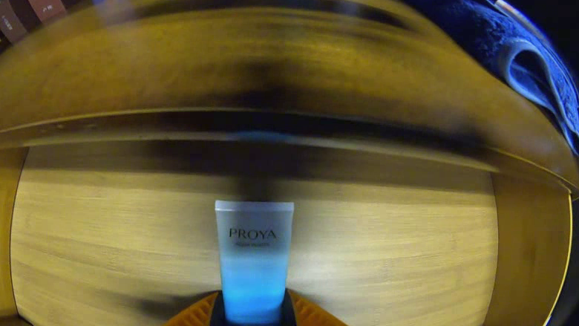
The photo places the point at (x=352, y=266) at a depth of 130 mm.
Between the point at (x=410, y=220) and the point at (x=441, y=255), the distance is 47 mm.
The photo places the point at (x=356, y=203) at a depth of 136 mm.
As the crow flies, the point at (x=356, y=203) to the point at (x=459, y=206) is 94 mm.
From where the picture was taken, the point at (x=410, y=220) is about 143 mm away.
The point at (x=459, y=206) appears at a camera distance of 150 mm.
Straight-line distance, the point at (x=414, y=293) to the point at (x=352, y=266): 64 mm.
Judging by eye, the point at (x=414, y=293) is 134 mm from the camera.
